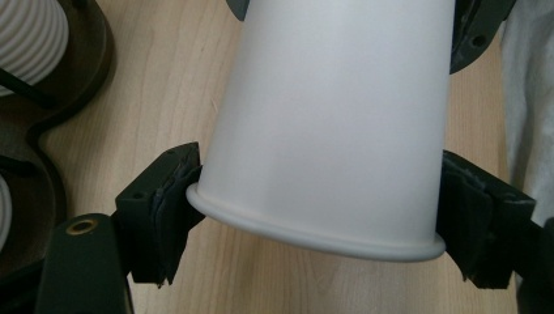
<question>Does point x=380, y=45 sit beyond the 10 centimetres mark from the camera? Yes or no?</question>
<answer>no</answer>
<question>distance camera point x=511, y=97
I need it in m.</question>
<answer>Estimated at 0.215 metres.</answer>
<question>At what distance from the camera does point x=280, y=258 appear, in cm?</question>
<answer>16.3 centimetres.</answer>
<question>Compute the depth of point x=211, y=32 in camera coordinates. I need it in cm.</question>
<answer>Looks like 18.9 centimetres.</answer>
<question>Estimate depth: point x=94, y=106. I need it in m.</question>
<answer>About 0.168 metres.</answer>
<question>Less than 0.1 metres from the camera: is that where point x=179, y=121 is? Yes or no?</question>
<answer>no</answer>
